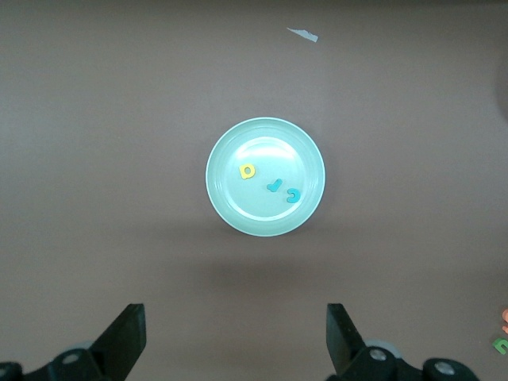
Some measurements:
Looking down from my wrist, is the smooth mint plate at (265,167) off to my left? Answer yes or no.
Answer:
no
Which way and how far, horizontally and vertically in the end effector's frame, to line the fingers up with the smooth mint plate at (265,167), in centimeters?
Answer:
right 2.5, up 7.6
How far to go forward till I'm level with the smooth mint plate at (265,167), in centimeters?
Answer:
37.1
